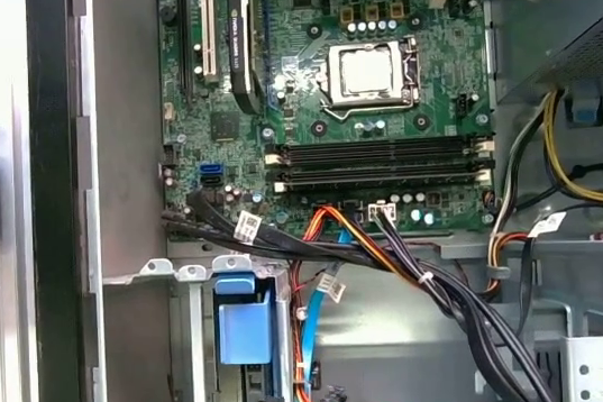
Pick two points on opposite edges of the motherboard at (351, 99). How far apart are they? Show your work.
Real span ≈ 24.4 cm
Endpoints: (163, 102), (489, 97)
Apparent span = √((489 - 163)² + (102 - 97)²) = 326 px
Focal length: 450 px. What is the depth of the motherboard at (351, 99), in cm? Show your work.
Distance from the camera = focal length × real span / apparent span = 450 × 24.4 / 326 = 33.7 cm
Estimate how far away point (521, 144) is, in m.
0.312
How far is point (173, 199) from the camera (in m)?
0.340
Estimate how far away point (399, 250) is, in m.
0.276
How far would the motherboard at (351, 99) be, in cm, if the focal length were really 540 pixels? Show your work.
Distance from the camera = focal length × real span / apparent span = 540 × 24.4 / 326 = 40.4 cm
